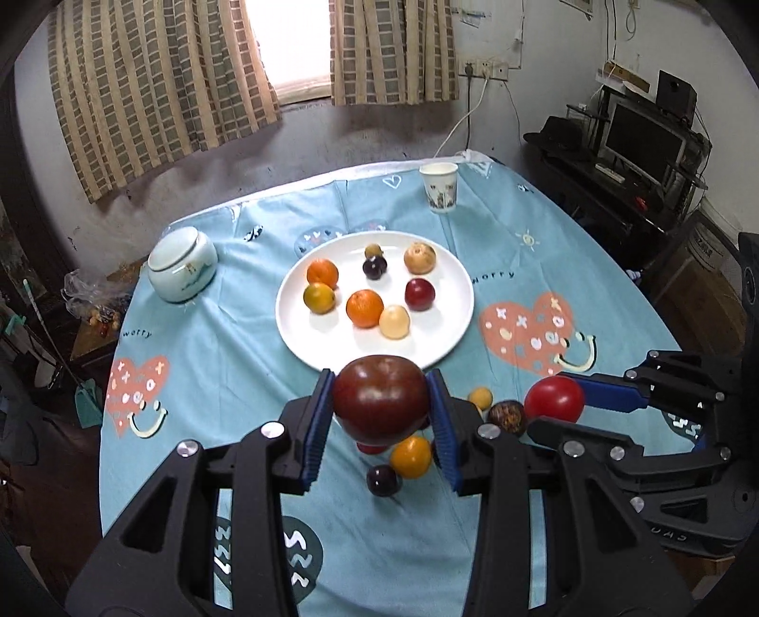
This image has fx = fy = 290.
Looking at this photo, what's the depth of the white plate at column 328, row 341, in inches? ~13.8 inches
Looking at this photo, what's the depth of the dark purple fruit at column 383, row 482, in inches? ~9.0 inches
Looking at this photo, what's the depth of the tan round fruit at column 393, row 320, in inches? ~13.0 inches
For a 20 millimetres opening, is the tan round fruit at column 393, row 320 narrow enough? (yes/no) no
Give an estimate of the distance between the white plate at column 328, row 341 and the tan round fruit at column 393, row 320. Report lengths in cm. ~8.6 centimetres
